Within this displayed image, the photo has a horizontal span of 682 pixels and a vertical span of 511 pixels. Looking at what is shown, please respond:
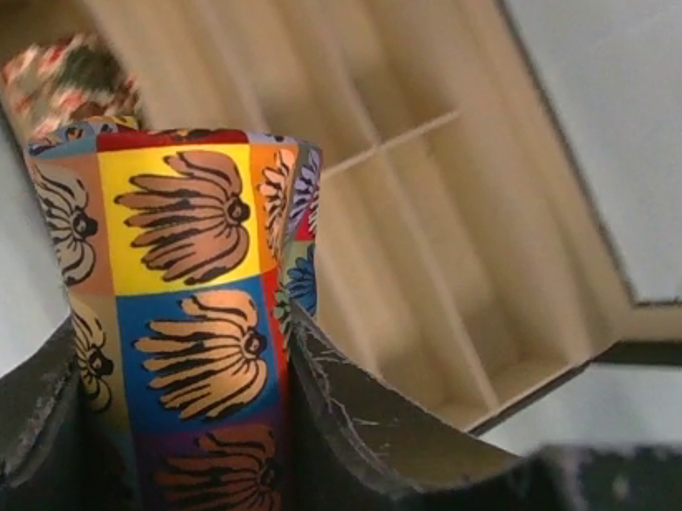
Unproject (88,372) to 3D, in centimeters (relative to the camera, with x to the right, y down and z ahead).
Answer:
(-3.6, 1.7, 9.7)

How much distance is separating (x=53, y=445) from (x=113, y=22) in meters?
0.369

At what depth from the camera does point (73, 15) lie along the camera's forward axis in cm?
38.1

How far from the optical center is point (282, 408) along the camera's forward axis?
108 millimetres

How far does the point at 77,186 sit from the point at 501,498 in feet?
0.243

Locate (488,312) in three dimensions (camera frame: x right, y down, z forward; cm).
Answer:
(9.2, 3.6, 48.6)

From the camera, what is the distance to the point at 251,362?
105mm

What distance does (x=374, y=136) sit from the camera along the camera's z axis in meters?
0.425

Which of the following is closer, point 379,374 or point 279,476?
point 279,476

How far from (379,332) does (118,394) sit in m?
0.361

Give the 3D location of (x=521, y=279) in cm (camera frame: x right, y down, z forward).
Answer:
(10.8, 1.4, 46.6)

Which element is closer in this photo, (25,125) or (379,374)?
(25,125)

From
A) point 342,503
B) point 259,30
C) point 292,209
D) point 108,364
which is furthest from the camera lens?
point 259,30

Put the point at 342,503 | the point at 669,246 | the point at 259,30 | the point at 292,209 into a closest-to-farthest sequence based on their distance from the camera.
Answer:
the point at 342,503, the point at 292,209, the point at 259,30, the point at 669,246

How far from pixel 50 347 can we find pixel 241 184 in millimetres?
39

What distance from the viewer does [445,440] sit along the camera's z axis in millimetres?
79

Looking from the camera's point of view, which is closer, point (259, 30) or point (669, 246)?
point (259, 30)

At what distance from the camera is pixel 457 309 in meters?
0.477

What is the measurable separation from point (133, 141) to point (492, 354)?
0.412m

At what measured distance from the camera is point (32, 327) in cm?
37.0

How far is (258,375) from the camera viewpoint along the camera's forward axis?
0.345 ft

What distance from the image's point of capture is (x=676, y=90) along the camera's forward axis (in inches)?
22.30

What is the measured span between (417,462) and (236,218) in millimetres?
46
